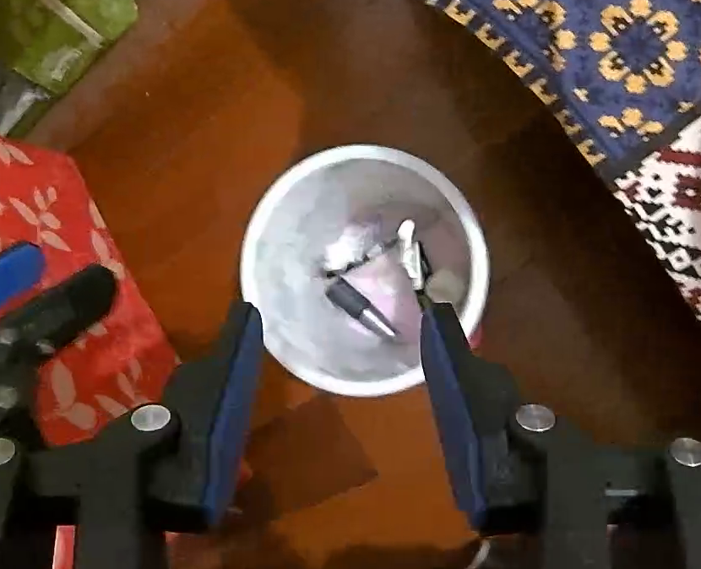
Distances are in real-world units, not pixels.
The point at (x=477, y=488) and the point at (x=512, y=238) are 491 millimeters apart.
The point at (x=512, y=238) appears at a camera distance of 535 millimeters.
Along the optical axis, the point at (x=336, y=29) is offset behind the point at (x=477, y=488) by 508 millimeters.
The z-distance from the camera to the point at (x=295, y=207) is 423 millimeters.
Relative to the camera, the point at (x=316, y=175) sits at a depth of 398 millimeters.
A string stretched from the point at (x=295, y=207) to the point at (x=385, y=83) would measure 238 millimeters.
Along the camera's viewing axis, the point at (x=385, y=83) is 569 millimeters out.
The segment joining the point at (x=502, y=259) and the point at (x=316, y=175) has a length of 242 millimeters.
